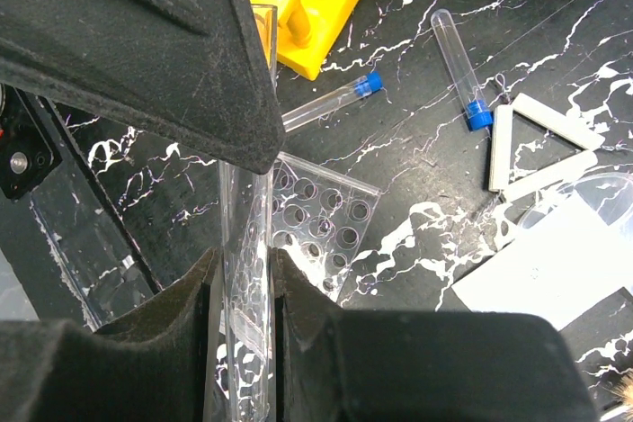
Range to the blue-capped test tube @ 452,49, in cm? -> Looks like 25.7 cm.
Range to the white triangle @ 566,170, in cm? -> Looks like 23.7 cm.
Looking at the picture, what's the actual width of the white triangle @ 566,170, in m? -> It measures about 0.058 m.
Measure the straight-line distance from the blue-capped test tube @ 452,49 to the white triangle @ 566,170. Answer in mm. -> It comes to 105 mm.
